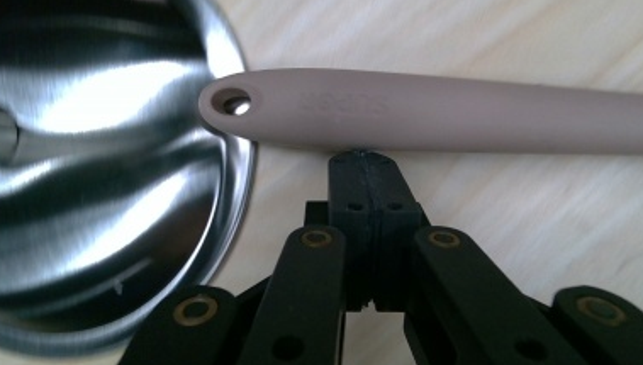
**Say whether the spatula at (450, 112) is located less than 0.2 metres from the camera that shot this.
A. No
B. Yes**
B

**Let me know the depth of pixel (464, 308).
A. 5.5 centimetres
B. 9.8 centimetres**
A

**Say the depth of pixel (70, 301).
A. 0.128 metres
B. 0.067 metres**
A

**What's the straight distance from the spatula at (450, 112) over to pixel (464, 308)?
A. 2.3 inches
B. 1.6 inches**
A

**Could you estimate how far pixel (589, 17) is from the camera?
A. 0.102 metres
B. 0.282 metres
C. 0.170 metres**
A

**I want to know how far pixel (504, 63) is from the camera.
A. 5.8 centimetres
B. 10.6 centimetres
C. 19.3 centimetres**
B

